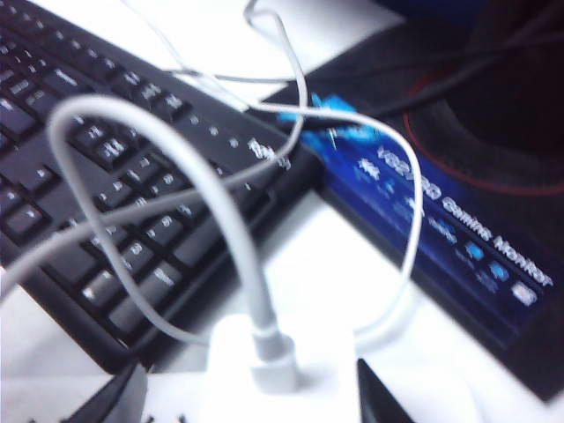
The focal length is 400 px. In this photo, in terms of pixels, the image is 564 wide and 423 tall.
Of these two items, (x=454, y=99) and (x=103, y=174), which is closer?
(x=103, y=174)

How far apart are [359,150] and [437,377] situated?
128mm

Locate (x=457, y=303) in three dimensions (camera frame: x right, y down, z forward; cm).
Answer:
(7.6, 4.2, 17.9)

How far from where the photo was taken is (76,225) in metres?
0.198

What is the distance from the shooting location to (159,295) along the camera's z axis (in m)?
0.175

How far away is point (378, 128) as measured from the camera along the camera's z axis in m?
0.235

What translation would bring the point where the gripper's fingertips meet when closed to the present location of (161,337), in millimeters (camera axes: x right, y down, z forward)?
(-45, 17, 76)

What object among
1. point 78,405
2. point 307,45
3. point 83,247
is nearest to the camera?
point 78,405

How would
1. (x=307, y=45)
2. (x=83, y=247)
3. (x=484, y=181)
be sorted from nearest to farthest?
(x=83, y=247) < (x=484, y=181) < (x=307, y=45)

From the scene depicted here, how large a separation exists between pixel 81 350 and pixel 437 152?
210 millimetres

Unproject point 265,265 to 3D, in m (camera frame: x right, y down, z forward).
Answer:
(-0.011, 0.029, 0.206)

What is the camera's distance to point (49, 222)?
0.662ft

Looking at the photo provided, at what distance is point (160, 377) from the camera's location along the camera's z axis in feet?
0.527

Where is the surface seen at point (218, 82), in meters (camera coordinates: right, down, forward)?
(-0.051, -0.094, 0.297)

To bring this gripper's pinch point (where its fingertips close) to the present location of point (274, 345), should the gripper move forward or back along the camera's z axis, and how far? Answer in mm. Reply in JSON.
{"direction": "back", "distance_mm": 19}

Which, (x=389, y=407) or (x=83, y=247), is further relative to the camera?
(x=83, y=247)

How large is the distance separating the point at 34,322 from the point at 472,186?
0.232 m

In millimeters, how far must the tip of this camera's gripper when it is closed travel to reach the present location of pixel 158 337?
90

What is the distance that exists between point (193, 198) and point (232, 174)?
2.4cm

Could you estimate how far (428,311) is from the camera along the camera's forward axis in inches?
7.36

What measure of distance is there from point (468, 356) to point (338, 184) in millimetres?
104

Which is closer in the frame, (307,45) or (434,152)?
(434,152)

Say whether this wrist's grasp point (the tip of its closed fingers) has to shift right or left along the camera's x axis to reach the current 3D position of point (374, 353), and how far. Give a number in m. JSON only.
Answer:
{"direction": "right", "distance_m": 0.047}

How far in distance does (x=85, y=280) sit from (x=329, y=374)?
0.451ft

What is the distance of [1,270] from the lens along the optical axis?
0.661ft

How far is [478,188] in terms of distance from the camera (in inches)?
8.53

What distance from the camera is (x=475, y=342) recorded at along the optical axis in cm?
17.7
